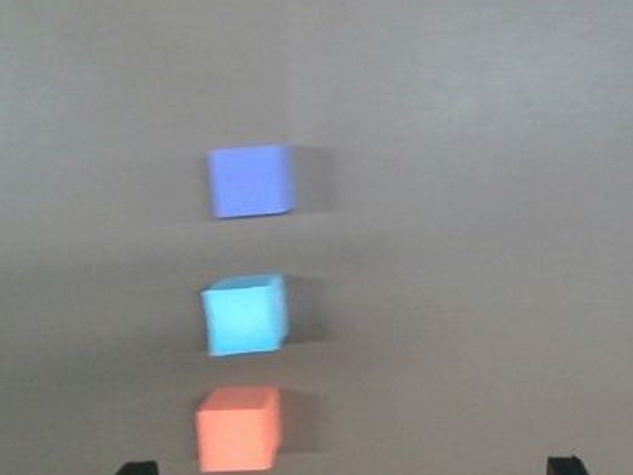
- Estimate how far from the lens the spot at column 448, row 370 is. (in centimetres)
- 65.2 cm from the camera.
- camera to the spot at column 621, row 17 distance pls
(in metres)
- 0.579 m from the camera.
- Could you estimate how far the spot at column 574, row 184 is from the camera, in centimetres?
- The depth is 60.8 cm.
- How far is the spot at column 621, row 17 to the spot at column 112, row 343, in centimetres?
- Around 59.2 cm.
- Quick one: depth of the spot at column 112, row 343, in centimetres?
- Its depth is about 69.6 cm.
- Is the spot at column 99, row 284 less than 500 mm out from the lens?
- no
